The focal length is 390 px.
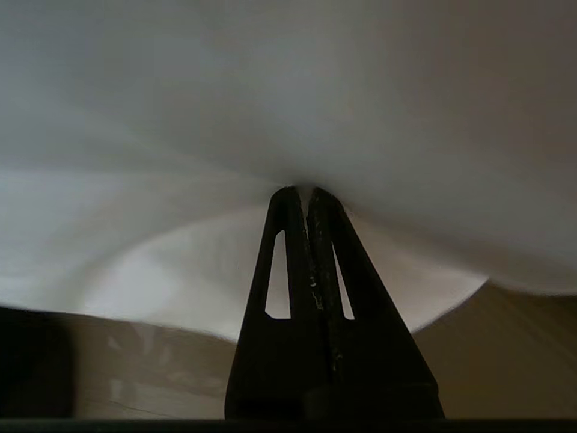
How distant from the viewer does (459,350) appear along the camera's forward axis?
39.7 centimetres

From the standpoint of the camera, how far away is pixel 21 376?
1.450 ft

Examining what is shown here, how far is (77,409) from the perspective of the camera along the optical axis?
65.5 cm

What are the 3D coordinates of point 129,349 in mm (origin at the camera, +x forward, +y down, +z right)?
(634, 219, -263)

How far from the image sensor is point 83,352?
62.7 centimetres

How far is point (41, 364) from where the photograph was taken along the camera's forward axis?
19.47 inches

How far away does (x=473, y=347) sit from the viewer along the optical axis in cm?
38.3

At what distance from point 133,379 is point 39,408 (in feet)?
0.609

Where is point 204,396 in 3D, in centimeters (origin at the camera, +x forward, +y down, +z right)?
(67.7, 31.5, -14.8)

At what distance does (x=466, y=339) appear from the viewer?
0.394 meters

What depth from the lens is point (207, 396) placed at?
677 millimetres

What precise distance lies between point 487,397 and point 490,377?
1.7cm

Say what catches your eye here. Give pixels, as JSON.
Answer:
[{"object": "duvet", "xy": [277, 90]}]
